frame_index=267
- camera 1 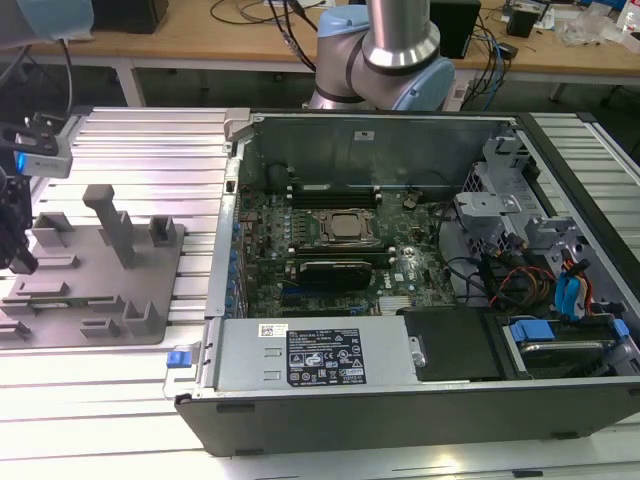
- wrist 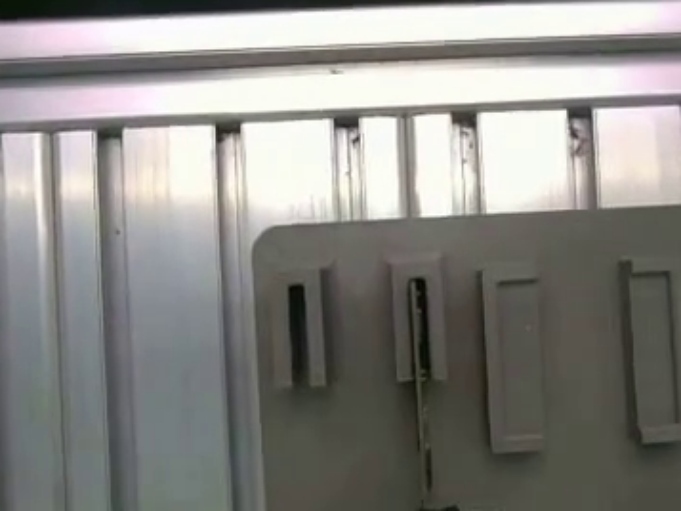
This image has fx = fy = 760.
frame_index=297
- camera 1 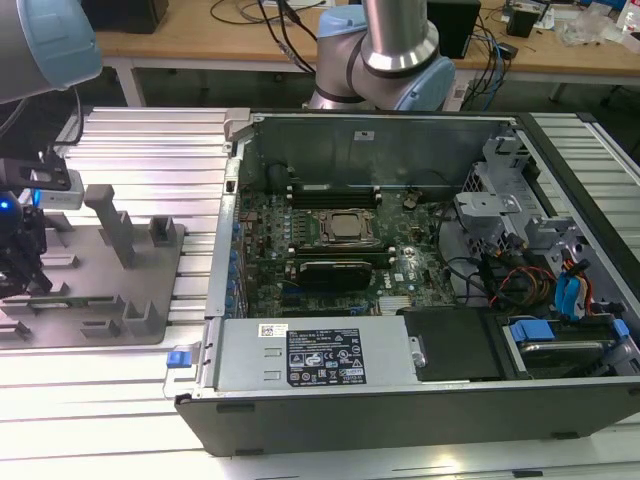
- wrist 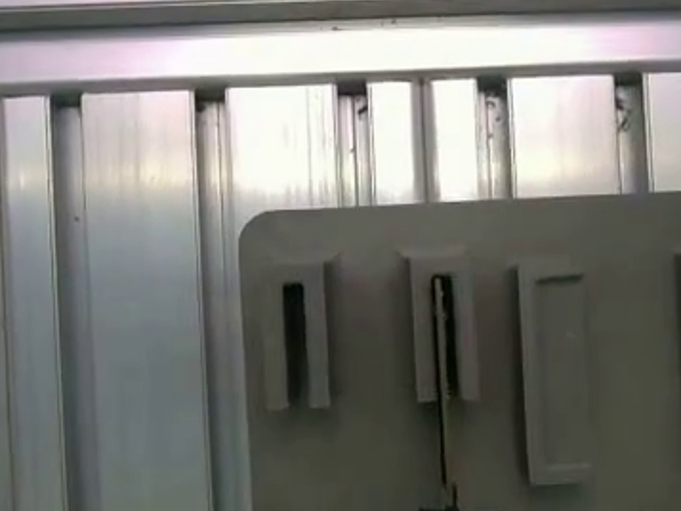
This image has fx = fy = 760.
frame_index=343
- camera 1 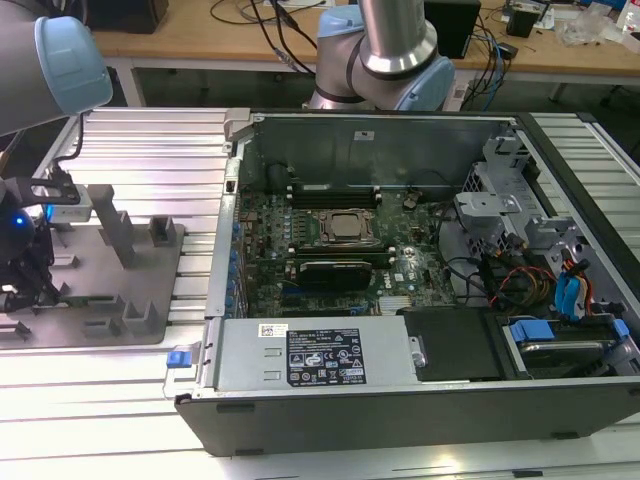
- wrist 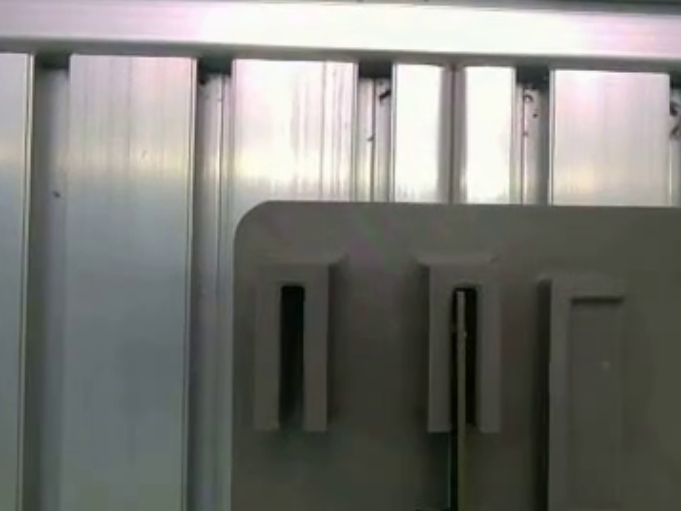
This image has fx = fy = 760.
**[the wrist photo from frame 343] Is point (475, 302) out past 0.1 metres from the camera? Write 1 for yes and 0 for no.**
1

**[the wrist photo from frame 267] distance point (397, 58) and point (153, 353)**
about 0.130 metres

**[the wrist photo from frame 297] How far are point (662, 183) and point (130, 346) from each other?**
about 0.157 metres

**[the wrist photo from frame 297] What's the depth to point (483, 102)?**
about 0.214 metres

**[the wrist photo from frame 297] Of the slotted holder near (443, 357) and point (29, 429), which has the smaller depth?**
the slotted holder near (443, 357)

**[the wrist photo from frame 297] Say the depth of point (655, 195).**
about 0.203 metres

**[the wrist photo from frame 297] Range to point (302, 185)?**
about 0.214 metres

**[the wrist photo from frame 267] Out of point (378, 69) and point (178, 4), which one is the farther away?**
point (178, 4)

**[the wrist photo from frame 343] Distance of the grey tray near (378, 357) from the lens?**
about 0.180 metres

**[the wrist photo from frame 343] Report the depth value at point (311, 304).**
about 0.158 metres

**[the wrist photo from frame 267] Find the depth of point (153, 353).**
about 0.258 metres

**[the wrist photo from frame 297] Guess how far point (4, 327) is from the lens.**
about 0.218 metres

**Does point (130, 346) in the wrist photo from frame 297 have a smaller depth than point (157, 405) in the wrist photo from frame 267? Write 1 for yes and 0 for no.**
1

